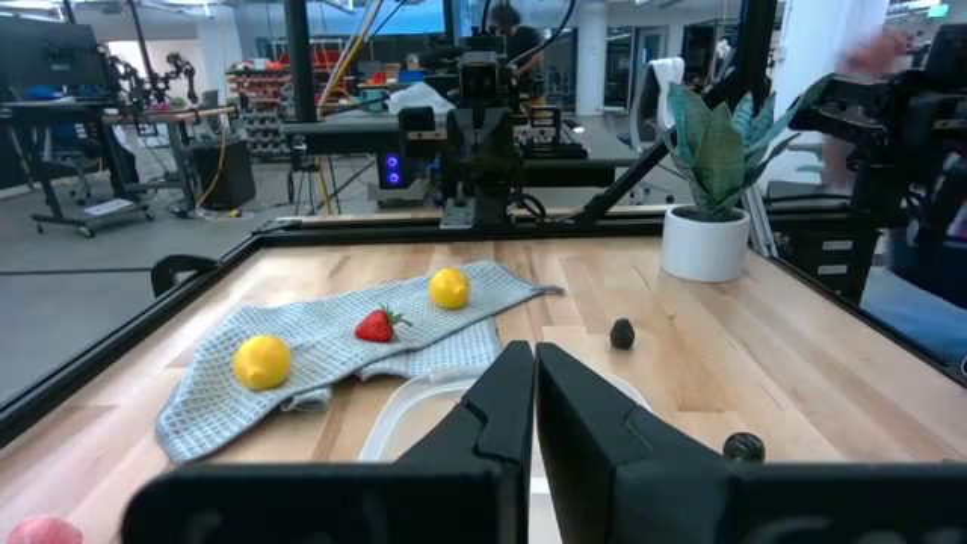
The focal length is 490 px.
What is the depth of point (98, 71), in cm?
348.5
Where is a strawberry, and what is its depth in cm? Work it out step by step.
Location: (373, 331)
Edges: (364, 339), (396, 314)
Apparent span = √((396 − 364)² + (339 − 314)²) = 41 px
Real span ≈ 3.9 cm
Distance from the camera = focal length × real span / apparent span = 490 × 3.9 / 41 = 46.6 cm
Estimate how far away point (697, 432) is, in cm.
34.6
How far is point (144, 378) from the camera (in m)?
0.43
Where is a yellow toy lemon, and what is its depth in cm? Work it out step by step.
Location: (263, 357)
Edges: (233, 363), (290, 363)
Apparent span = 290 − 233 = 57 px
Real span ≈ 4.4 cm
Distance from the camera = focal length × real span / apparent span = 490 × 4.4 / 57 = 37.8 cm
